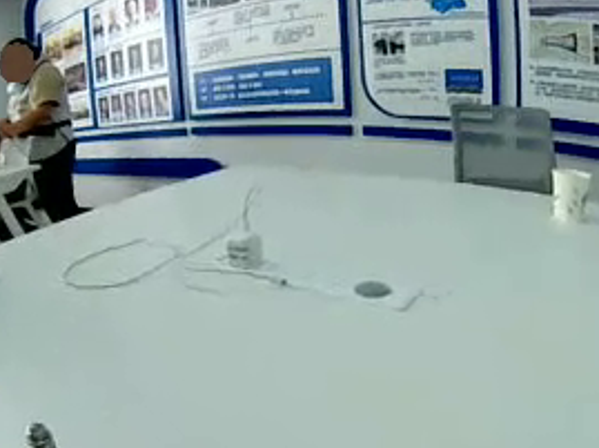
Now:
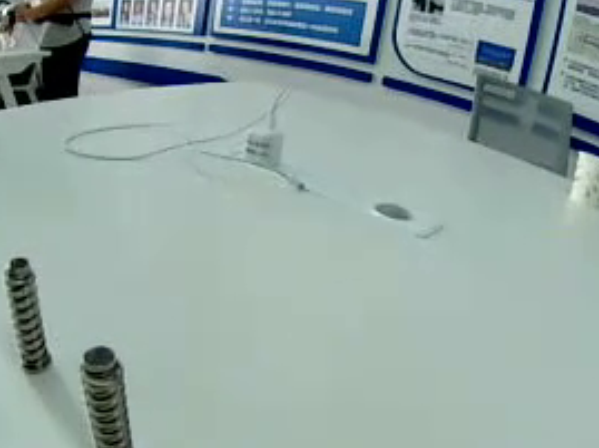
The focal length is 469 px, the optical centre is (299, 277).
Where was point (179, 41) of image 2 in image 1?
[161, 129]
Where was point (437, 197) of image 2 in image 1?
[419, 260]
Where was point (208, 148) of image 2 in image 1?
[191, 261]
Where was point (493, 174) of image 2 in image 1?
[474, 215]
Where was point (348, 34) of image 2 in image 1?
[320, 92]
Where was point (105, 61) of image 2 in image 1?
[95, 161]
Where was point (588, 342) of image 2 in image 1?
[571, 379]
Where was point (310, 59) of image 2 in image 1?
[290, 123]
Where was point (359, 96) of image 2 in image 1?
[342, 154]
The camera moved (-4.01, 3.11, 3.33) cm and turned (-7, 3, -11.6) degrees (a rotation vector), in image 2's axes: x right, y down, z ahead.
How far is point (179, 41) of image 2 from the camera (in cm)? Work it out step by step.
Same point in image 1: (161, 129)
Lens distortion: too large to triangulate
Estimated depth ≈ 289.6 cm
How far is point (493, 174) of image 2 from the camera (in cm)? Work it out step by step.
Same point in image 1: (474, 215)
Lens distortion: too large to triangulate
Estimated depth ≈ 70.8 cm
